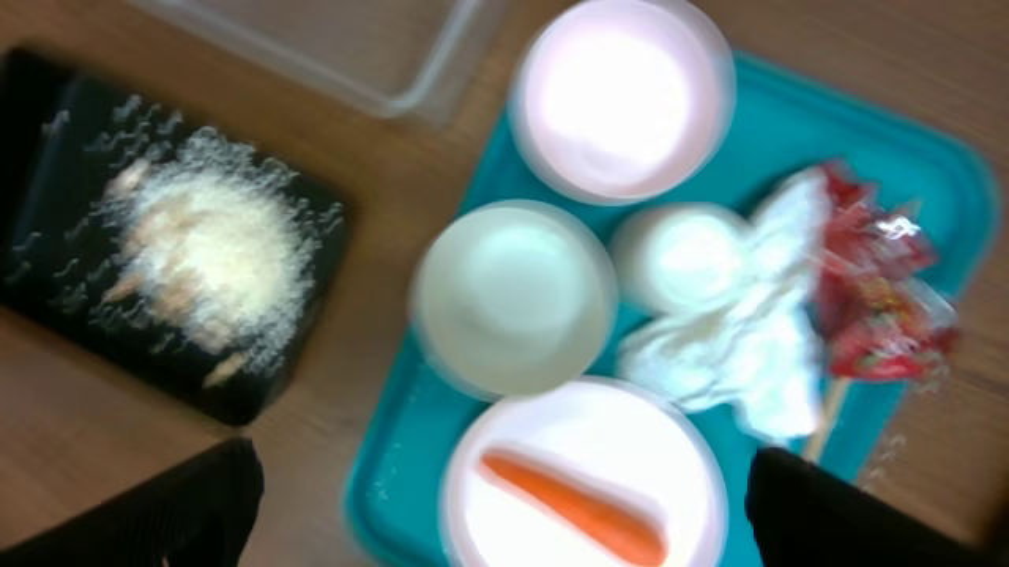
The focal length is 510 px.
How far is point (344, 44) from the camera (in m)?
0.361
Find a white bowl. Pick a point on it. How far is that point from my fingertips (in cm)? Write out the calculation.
Where the fingertips would meet: at (501, 466), depth: about 9.5 cm
White bowl: at (516, 281), depth: about 35.4 cm
Ahead = object depth - fingertip depth = 35.4 - 9.5 = 25.9 cm
Right of the fingertips: about 0.8 cm
Down from the fingertips: about -3.7 cm
Total distance = sqrt(ahead^2 + right^2 + down^2) = sqrt(25.9^2 + 0.8^2 + (-3.7)^2) = 26.2 cm
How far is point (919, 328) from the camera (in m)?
0.284
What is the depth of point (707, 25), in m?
0.330
